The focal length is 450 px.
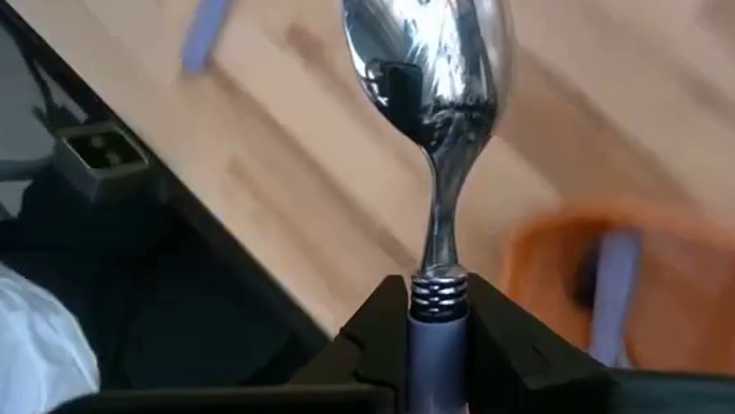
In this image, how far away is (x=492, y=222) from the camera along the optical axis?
25.9cm

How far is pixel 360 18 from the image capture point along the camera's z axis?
0.315 feet

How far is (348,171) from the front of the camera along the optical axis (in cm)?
29.1

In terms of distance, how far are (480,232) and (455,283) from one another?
0.186 meters

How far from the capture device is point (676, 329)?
0.230m

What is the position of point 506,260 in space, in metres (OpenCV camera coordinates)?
(0.082, 0.031, 0.260)

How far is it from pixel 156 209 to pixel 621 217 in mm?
334

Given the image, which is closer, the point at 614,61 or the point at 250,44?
the point at 614,61

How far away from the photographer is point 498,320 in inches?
3.05

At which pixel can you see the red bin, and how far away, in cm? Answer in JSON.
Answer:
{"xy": [709, 294], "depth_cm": 22.0}

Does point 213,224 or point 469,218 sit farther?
point 213,224

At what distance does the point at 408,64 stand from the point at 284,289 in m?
0.269

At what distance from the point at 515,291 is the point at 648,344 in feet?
0.250

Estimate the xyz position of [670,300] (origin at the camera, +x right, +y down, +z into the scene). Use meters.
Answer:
(0.161, 0.049, 0.228)

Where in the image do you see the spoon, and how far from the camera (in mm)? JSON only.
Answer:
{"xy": [435, 82], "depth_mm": 90}

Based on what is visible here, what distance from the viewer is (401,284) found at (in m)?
0.097

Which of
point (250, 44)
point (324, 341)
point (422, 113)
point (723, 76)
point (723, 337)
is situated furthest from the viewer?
point (324, 341)

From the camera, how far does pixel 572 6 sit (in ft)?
0.716

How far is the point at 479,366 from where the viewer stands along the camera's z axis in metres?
0.078
